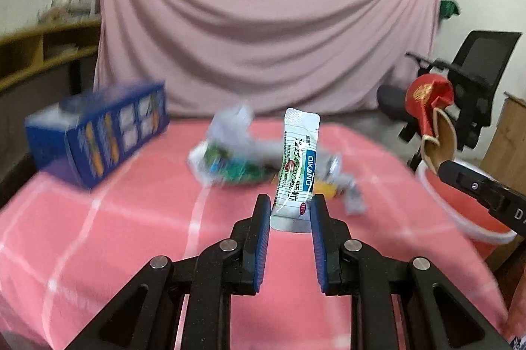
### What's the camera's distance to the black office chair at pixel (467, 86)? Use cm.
Somewhere near 55.4cm.

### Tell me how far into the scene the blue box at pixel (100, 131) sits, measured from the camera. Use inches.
7.3in, roughly.

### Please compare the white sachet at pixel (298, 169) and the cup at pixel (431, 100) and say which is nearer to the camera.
It's the white sachet.

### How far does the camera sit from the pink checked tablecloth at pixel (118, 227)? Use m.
Depth: 0.151m.

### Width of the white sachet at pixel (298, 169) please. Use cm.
I'd estimate 2.1cm.

